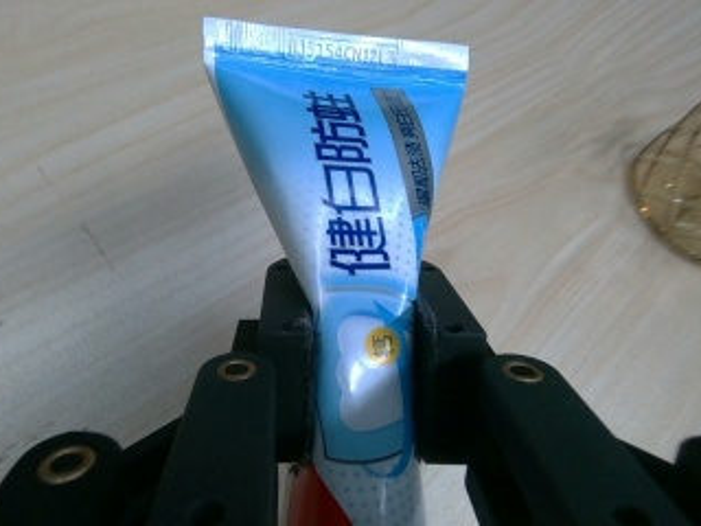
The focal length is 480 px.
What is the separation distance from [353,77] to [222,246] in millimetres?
85

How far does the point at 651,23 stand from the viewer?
1.047 ft

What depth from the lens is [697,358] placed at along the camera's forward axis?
20.9cm

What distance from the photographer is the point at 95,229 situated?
147 millimetres

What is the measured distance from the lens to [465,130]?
0.729 feet

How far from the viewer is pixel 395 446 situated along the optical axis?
0.083 metres

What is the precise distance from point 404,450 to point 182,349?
84 mm

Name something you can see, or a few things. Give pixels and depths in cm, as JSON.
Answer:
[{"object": "toothpaste tube", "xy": [360, 207], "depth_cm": 8.7}]

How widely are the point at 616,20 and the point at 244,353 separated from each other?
336 mm

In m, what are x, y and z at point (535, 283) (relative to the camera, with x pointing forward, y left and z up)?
(0.197, -0.073, -0.008)

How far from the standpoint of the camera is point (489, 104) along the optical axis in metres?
0.235

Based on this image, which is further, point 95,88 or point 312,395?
point 95,88

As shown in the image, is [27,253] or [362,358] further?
[27,253]

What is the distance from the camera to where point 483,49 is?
0.827ft

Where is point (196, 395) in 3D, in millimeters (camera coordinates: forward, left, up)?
(64, 21, -18)

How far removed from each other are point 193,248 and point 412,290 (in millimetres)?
93

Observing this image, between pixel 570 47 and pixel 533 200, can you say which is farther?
pixel 570 47

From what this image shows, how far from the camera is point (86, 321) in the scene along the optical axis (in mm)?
135
